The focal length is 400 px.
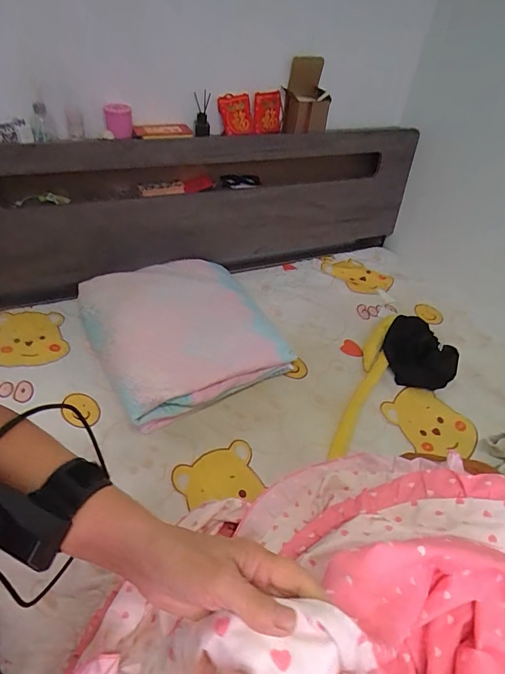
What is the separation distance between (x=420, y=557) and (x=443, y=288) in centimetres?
118.9

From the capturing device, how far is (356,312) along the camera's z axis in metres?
1.366

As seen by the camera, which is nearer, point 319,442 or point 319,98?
point 319,442

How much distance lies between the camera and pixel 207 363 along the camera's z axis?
0.994 metres

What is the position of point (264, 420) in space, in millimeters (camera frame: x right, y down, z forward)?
(31, 222, 1052)

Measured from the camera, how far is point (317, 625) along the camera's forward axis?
256 millimetres

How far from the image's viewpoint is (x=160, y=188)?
1208 millimetres

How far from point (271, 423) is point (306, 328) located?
392 mm

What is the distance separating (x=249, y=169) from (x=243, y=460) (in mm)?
933

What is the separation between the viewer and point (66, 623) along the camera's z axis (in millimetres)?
693

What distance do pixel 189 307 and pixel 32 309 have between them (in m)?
0.506

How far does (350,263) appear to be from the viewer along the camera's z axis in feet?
5.064

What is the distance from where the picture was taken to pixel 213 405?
104.0 centimetres

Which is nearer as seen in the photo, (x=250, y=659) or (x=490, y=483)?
(x=250, y=659)

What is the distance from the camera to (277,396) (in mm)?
1123

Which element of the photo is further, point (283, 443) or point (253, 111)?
point (253, 111)

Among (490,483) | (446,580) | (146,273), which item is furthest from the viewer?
(146,273)

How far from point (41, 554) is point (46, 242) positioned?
3.778 feet

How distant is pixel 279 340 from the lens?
1.129 metres

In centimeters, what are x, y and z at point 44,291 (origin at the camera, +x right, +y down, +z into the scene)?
(-64.9, -14.1, 123.3)

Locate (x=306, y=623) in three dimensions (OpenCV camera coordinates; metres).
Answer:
(0.036, 0.188, 0.260)

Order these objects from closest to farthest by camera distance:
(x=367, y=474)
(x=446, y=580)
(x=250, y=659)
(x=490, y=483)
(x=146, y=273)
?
(x=250, y=659), (x=446, y=580), (x=490, y=483), (x=367, y=474), (x=146, y=273)

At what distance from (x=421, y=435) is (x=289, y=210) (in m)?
0.831
